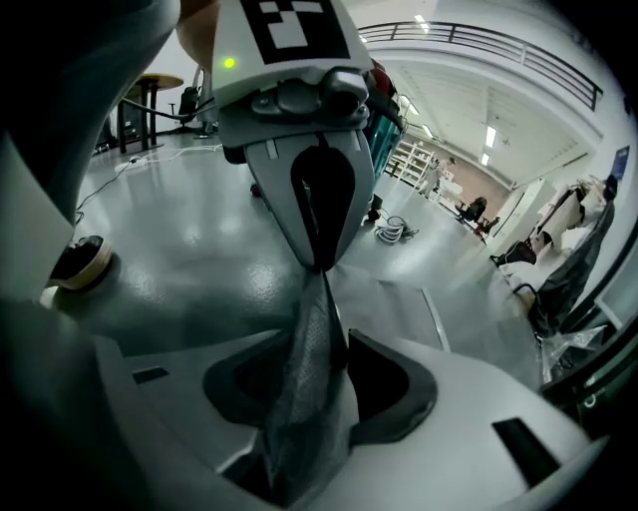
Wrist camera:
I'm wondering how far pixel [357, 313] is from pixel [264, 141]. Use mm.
265 millimetres
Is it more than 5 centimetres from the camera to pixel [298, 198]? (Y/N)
Y
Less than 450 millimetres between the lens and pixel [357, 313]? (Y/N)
Y
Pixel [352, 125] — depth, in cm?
9.2 centimetres
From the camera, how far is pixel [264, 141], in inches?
3.1 inches
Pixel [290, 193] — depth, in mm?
95 millimetres
